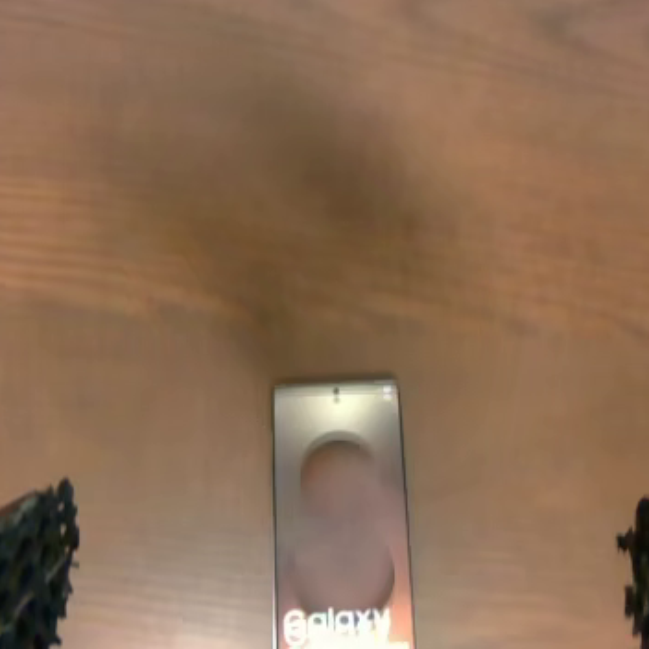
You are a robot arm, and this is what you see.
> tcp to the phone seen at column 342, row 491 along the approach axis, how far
0.20 m ahead.
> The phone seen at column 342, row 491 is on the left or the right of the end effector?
For the phone seen at column 342, row 491, it's left.
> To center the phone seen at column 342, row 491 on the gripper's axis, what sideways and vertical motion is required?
The gripper should go 0.01 m left and 0.17 m down.
